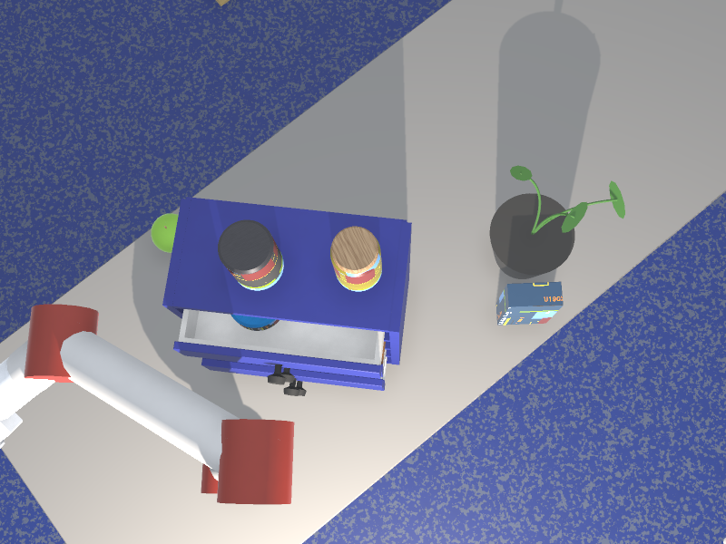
[INFO] the box @ (529, 303) or the can @ (250, 255) in front: can
[INFO] nearer the camera, the point at (613, 487) or the jar @ (357, 258): jar @ (357, 258)
[INFO] the point at (31, 402) camera depth (feet): 5
[INFO] the point at (386, 241) camera distance (feet): 4
[INFO] estimated depth of the point at (9, 385) (feet): 4
